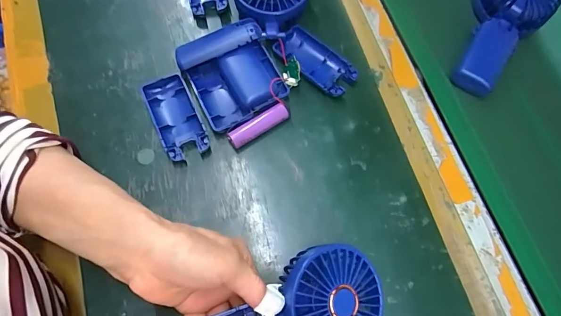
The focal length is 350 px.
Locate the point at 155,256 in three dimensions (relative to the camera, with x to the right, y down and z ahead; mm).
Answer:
(-83, 65, 234)

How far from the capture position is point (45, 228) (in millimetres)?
263

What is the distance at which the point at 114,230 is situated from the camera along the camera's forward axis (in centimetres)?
24.3

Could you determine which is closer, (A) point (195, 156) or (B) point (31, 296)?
(B) point (31, 296)

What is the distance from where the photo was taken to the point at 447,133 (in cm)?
38.2

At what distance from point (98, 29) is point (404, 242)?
1.334ft

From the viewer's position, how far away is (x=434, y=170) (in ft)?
1.201

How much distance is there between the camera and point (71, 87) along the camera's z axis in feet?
1.263

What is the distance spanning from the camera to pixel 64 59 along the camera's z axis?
0.395 metres

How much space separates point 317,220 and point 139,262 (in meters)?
0.165

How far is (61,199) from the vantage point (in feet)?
0.841

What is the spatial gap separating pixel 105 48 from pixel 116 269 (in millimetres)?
266

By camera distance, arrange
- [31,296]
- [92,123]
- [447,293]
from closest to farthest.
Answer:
[31,296] → [447,293] → [92,123]

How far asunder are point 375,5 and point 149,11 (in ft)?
0.890

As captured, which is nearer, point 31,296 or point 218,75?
point 31,296

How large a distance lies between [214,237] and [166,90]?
0.647 feet

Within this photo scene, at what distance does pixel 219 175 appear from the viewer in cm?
35.9

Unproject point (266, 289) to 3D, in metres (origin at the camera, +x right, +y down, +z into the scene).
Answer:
(-0.010, 0.096, 0.258)

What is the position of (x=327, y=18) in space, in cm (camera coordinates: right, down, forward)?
(5.6, -16.7, 42.3)

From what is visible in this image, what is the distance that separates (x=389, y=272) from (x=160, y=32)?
1.175 feet

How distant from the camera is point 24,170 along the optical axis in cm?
26.5

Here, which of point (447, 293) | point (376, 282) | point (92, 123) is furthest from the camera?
point (92, 123)

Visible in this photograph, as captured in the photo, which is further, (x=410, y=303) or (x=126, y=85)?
(x=126, y=85)
